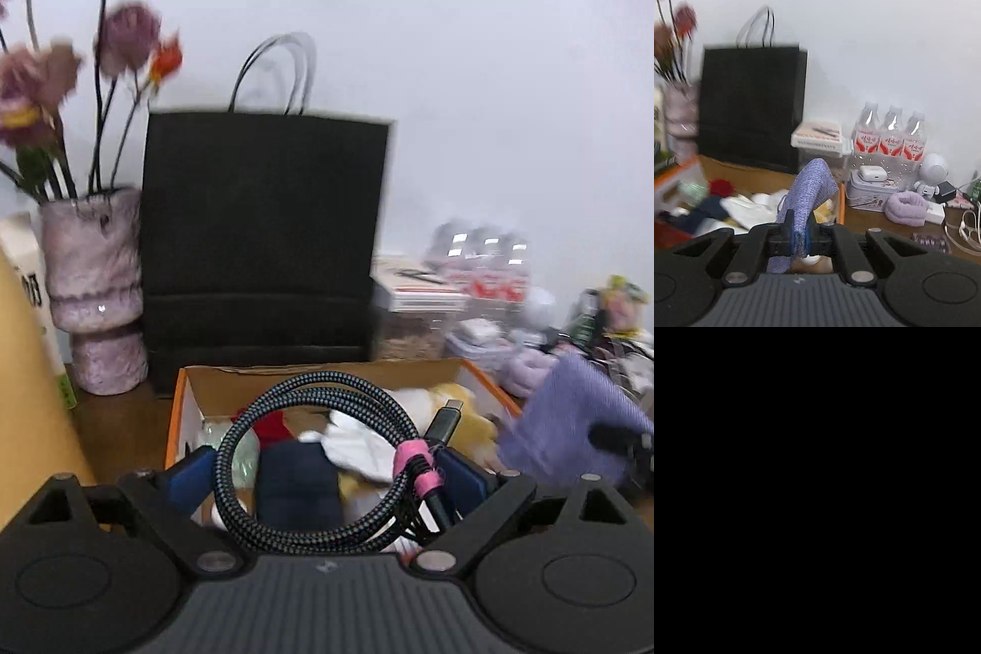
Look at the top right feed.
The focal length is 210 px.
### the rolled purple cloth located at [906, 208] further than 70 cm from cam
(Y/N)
N

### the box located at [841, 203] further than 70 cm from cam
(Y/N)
N

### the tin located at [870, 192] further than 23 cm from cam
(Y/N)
Y

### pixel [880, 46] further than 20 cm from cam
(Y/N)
Y

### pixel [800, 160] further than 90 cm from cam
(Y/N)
N

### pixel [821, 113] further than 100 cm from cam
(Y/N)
N

